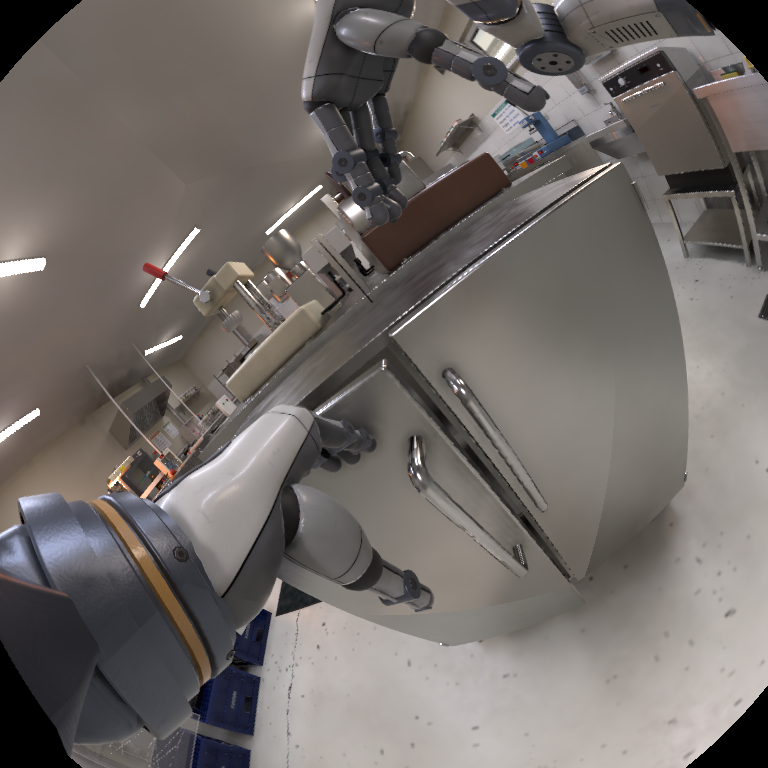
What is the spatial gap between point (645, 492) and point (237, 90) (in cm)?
276.6

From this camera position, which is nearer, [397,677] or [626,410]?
[626,410]

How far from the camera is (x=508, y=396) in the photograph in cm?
29.4

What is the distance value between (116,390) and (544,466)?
18.819 ft

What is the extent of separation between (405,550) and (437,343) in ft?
0.78

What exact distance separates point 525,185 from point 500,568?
29.02 inches

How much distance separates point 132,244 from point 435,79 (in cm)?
361.9

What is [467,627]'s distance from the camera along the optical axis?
0.47 metres

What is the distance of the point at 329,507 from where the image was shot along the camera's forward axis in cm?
9.5

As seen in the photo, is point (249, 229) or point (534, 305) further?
point (249, 229)

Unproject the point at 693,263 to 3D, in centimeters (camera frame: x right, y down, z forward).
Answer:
(176.3, -68.6, 89.5)

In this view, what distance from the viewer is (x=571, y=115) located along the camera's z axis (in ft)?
4.25

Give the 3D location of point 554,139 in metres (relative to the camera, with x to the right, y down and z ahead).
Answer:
(1.376, -1.973, 1.500)

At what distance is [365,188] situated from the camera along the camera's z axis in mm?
148

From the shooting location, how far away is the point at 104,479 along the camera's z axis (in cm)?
272.4

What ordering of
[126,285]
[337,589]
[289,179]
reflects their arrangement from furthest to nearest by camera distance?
[289,179] → [126,285] → [337,589]

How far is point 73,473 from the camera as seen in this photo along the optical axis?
2.27 metres

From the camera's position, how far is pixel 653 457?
36.7 cm

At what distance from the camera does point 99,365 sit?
2511 millimetres

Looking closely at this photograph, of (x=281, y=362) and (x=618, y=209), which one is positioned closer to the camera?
(x=618, y=209)

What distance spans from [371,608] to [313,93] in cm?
64.0

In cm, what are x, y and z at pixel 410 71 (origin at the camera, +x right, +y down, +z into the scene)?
(29.8, -351.9, 195.1)

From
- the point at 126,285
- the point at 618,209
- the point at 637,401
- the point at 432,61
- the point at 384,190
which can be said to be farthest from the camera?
the point at 126,285
